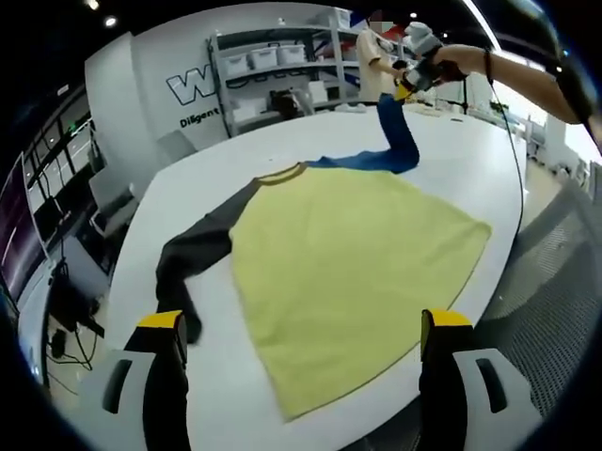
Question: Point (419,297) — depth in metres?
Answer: 0.182 m

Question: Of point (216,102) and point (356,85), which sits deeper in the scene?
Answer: point (356,85)

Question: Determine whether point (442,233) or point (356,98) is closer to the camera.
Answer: point (442,233)

